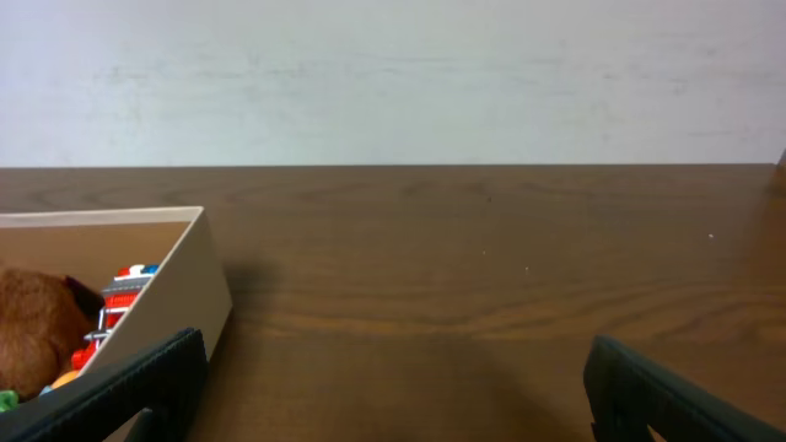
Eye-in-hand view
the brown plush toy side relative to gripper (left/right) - Left.
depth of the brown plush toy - 263 mm.
